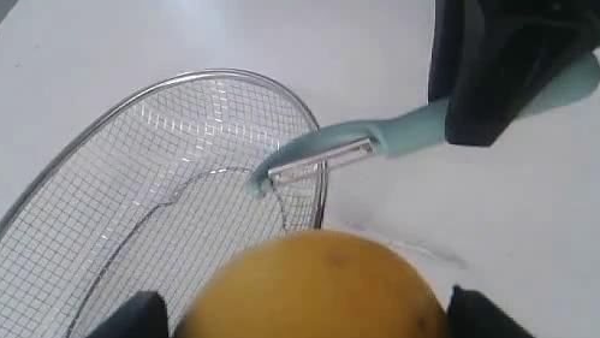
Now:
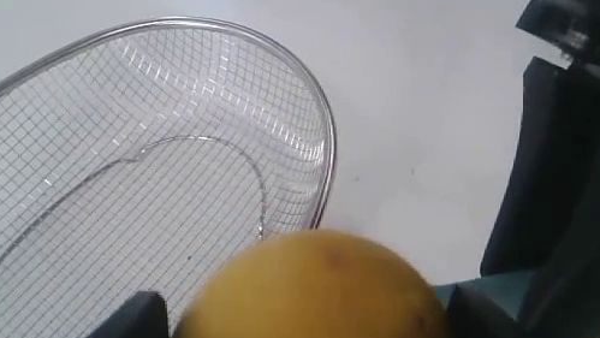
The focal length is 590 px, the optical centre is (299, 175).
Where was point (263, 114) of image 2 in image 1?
[267, 138]
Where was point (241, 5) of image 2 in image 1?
[233, 50]
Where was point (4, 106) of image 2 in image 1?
[56, 183]
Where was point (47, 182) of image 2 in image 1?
[104, 237]
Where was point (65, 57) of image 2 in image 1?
[95, 130]
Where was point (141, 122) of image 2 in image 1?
[169, 169]
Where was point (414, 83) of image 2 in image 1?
[393, 79]
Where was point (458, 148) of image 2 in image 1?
hidden
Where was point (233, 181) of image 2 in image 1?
[255, 199]
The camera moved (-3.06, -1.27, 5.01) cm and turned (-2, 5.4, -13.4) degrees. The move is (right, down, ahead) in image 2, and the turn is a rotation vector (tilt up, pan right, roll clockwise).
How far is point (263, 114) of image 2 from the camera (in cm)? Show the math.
Same point in image 1: (267, 138)
Lens distortion: small
With the camera's turn undone = (267, 138) rotated by (2, -5.4, 13.4) degrees = (223, 104)
Shift in x = 223 - 263 = -40 px
Pixels from centre = 223 - 299 = -76 px
Depth = (focal length * move right - pixels from centre * move ahead) / shift = (590 * (-3.06) - (-76) * 5.01) / (-40) = (-1805.4 - (-380.76)) / (-40) = -1424.64 / (-40) = 35.6 cm
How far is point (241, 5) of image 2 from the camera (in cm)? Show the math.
Same point in image 1: (233, 50)
Lens distortion: small
With the camera's turn undone = (233, 50) rotated by (2, -5.4, 13.4) degrees = (210, 8)
Shift in x = 210 - 241 = -31 px
Pixels from centre = 210 - 299 = -89 px
Depth = (focal length * move right - pixels from centre * move ahead) / shift = (590 * (-3.06) - (-89) * 5.01) / (-31) = (-1805.4 - (-445.89)) / (-31) = -1359.51 / (-31) = 43.9 cm
